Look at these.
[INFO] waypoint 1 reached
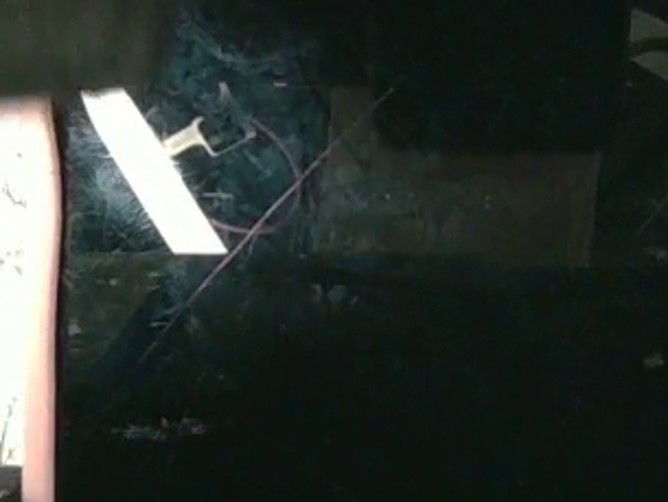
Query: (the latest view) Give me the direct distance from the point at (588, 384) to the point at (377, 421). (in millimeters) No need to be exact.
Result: 19
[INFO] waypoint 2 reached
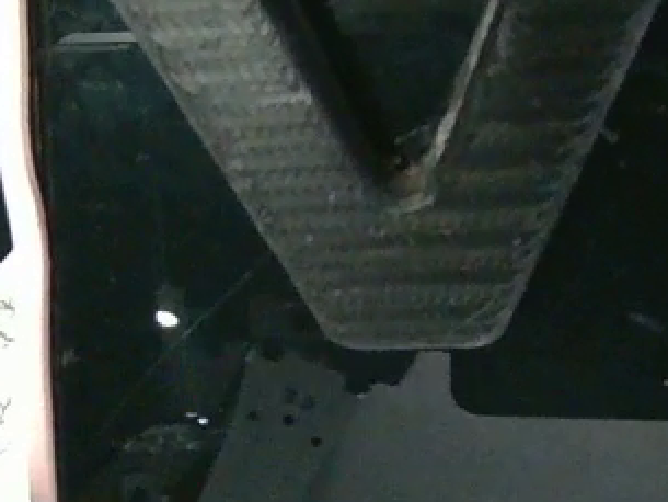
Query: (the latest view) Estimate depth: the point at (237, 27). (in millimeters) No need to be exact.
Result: 65
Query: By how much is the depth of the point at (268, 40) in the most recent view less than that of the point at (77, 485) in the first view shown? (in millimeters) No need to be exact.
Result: 23
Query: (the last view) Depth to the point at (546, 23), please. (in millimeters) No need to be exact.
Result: 63
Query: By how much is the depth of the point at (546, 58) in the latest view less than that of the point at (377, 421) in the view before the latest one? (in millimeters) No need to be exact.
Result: 21
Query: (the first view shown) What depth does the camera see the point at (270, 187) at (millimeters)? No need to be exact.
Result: 82
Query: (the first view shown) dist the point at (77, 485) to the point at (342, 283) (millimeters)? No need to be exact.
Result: 30
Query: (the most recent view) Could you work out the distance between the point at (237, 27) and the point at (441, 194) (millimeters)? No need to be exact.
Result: 20
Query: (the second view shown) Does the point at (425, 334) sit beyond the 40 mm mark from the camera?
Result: Yes.
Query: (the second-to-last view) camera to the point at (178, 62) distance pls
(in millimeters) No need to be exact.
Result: 80
